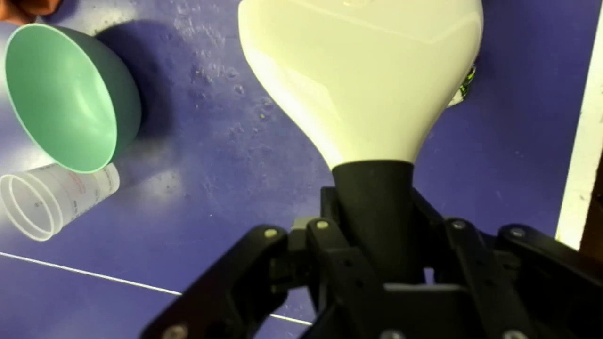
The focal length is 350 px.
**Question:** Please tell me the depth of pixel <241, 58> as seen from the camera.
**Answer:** 36.2 cm

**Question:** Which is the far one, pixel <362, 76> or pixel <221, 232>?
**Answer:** pixel <221, 232>

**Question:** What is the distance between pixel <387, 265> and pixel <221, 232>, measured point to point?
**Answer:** 36.9 cm

